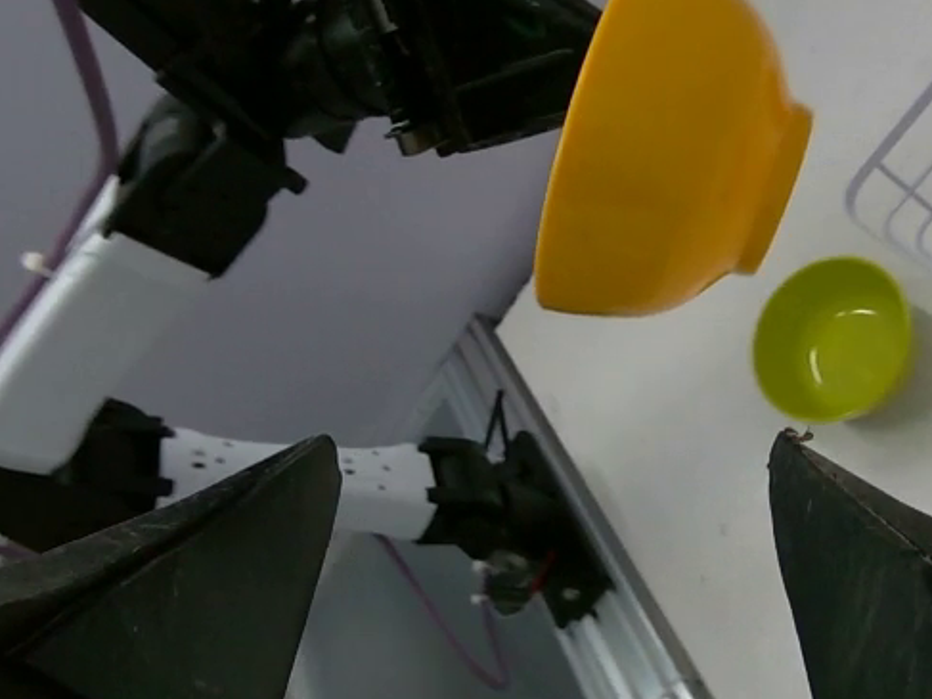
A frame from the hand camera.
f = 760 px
**Question:** To line up with the yellow-green bowl at (833, 336), does the gripper go right or left?
**Answer:** Right.

**Question:** Assuming the yellow-green bowl at (833, 336) stays put, should the yellow bowl at (684, 142) be carried down or up in the picture to reach it?
**Answer:** Down.

**Question:** are the fingers sitting to the left of the yellow bowl at (684, 142)?
**Answer:** Yes.

**Question:** to bring the yellow bowl at (684, 142) to the yellow-green bowl at (833, 336), closer to camera or farther from camera?
**Answer:** Farther.

